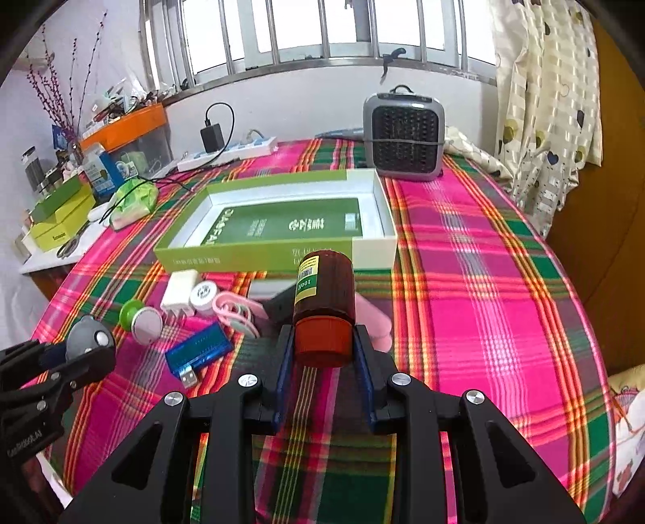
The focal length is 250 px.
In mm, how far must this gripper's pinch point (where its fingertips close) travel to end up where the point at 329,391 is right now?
43

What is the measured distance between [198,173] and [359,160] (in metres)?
0.348

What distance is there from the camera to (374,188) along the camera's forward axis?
0.986ft

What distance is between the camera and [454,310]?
0.175 meters

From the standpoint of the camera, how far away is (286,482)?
0.102 meters

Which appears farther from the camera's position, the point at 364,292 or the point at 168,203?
the point at 168,203

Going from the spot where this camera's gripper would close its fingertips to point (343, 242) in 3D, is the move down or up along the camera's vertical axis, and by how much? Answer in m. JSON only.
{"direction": "up", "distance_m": 0.059}

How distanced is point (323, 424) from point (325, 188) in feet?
0.890

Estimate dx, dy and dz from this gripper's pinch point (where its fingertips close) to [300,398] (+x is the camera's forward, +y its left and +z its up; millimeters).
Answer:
(12, 14, -44)

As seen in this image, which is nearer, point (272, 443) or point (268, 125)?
point (272, 443)

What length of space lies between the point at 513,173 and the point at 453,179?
0.309 meters

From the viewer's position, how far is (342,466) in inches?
4.25

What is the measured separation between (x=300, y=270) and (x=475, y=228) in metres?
0.231

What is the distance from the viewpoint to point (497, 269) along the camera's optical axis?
0.199 meters

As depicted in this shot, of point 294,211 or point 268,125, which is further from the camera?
point 268,125

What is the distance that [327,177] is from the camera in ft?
0.991

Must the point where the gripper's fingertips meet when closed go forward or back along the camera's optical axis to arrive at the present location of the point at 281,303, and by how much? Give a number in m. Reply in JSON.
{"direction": "forward", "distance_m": 0.041}

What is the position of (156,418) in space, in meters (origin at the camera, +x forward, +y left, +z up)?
(0.052, 0.049, -0.044)

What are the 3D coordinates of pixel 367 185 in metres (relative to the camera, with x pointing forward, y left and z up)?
(0.304, -0.060, 0.111)

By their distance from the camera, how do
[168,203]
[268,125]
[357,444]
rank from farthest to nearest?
[268,125] > [168,203] > [357,444]

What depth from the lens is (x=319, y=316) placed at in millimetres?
107

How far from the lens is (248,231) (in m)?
0.274

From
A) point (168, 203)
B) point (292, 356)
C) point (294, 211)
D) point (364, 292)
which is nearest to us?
point (292, 356)

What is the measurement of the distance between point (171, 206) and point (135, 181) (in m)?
0.143

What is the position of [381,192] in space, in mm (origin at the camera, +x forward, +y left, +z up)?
(255, -66, 86)

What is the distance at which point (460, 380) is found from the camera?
0.135 meters

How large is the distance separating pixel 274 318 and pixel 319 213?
159 millimetres
